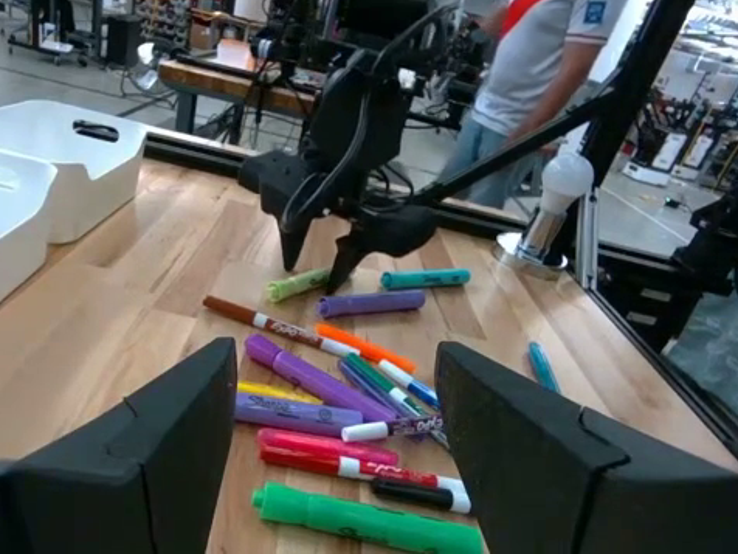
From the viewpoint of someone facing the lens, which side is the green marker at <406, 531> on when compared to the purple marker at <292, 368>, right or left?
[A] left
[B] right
A
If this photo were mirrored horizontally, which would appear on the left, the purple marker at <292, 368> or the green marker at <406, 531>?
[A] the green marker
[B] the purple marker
A
